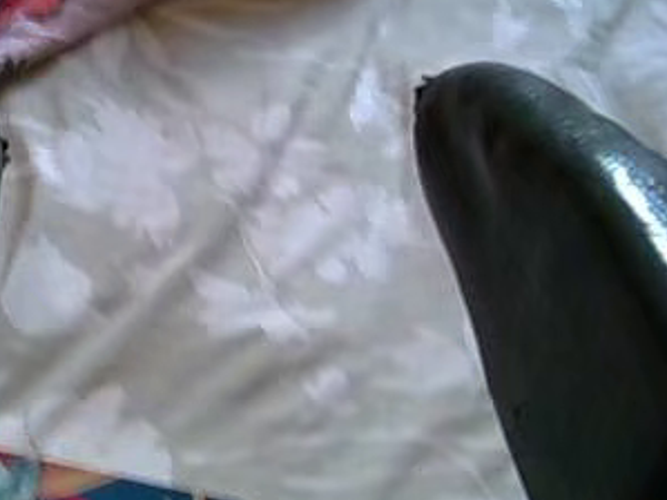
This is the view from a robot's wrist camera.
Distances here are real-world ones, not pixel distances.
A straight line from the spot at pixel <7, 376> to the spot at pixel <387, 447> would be 170 millimetres long.
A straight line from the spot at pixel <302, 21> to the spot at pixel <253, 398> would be 259 millimetres long.
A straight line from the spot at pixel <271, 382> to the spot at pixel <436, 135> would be 319 millimetres long.
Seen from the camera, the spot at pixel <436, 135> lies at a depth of 98 millimetres.
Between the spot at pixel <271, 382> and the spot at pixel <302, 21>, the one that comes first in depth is the spot at pixel <271, 382>.
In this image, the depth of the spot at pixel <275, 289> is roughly 433 millimetres.
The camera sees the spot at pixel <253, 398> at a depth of 399 millimetres.
